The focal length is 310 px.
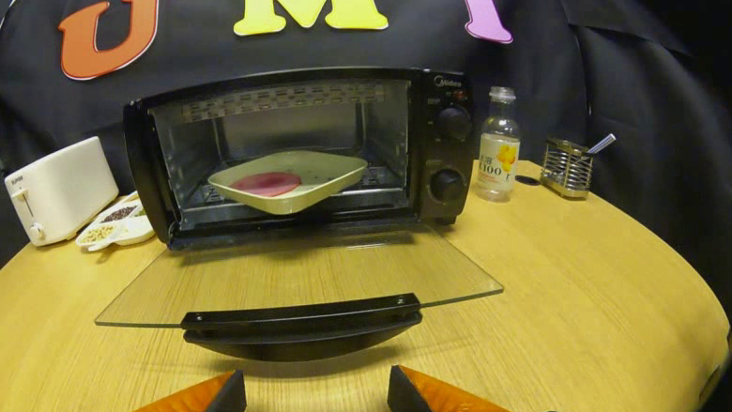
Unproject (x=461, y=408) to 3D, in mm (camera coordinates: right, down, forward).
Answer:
(42, 88, 89)

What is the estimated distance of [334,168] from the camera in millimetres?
300

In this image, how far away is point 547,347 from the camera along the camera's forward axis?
164 mm

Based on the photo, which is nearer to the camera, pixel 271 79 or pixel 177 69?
pixel 271 79

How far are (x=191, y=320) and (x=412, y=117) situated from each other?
0.802 ft

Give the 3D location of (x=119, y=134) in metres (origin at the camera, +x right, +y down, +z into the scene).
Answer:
(-0.481, -0.193, 0.442)

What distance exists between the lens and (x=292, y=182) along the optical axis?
28.8cm

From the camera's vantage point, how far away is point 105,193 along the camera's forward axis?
39.1 cm

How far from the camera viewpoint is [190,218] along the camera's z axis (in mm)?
265

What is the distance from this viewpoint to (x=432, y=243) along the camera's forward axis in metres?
0.30

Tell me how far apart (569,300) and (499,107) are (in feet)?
0.91

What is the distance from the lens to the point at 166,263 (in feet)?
0.84

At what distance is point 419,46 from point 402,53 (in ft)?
0.17

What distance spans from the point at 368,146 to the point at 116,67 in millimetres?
553

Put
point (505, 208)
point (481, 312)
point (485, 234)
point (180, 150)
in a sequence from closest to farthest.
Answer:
point (481, 312), point (180, 150), point (485, 234), point (505, 208)

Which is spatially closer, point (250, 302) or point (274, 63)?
point (250, 302)

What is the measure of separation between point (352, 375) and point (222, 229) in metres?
0.20

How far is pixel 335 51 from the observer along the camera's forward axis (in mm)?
531

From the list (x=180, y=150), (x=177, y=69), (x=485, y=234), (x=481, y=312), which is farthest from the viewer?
(x=177, y=69)

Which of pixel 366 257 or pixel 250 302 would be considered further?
pixel 366 257

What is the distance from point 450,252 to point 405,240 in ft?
0.16

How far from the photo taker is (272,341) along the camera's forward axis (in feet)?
0.42

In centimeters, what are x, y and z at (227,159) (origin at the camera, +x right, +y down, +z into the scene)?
(-21.7, -9.2, 44.0)
